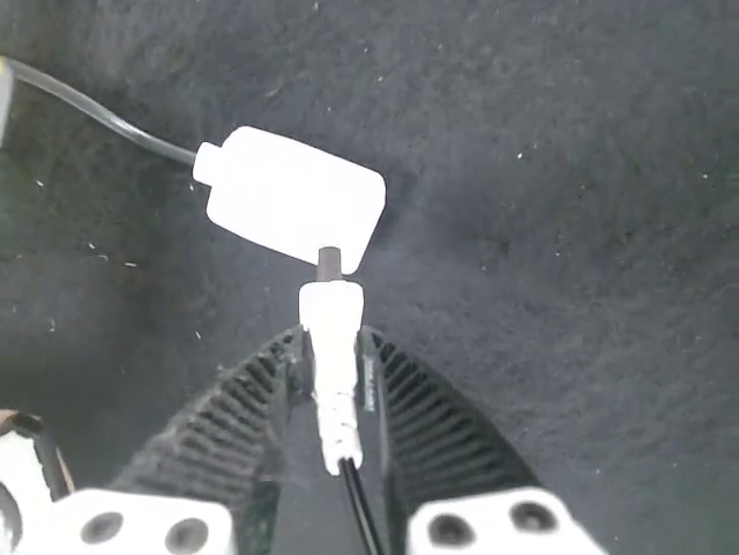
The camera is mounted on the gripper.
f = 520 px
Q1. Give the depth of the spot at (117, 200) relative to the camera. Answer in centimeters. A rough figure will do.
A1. approx. 17 centimeters

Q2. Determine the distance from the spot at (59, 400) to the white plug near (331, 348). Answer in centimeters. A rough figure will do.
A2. approx. 15 centimeters

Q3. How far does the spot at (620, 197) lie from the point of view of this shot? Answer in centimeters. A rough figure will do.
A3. approx. 16 centimeters

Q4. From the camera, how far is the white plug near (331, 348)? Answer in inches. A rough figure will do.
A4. approx. 5 inches

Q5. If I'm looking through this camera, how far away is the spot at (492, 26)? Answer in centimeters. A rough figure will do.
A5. approx. 14 centimeters

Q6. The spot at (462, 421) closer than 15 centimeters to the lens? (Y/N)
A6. Y

